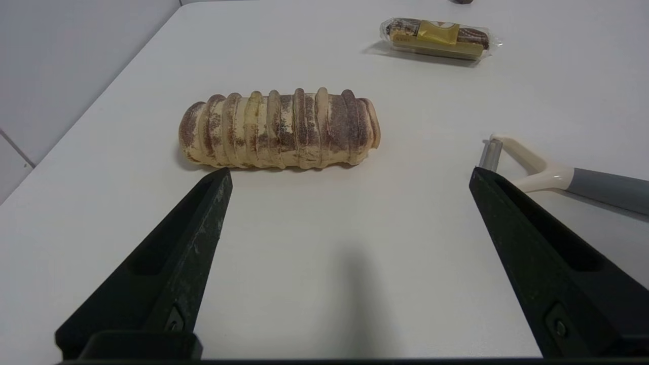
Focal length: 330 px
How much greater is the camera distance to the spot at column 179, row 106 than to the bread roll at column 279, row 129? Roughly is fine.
10 cm

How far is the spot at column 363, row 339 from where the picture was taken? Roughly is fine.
20 cm

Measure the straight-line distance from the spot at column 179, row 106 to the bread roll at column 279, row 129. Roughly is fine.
17 cm

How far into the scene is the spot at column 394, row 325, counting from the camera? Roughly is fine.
21 cm

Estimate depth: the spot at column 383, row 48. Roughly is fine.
43 cm

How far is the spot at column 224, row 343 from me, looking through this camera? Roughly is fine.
20 cm

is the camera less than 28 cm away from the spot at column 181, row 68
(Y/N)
N

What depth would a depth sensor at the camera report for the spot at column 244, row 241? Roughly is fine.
25 cm

